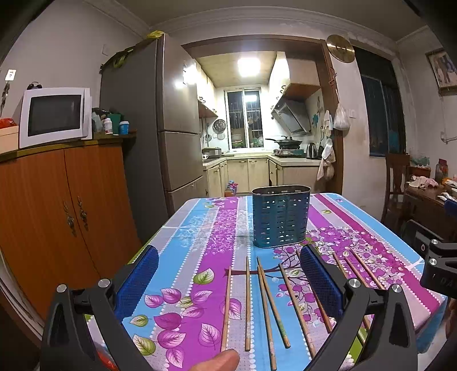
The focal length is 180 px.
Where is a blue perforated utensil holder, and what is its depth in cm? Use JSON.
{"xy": [280, 207], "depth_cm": 39.6}
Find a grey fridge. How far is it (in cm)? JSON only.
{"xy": [146, 85], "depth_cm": 83.7}
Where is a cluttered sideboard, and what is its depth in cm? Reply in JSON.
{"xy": [89, 239], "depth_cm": 60.7}
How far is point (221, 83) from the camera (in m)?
3.069
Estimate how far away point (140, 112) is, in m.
0.888
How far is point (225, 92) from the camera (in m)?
3.387
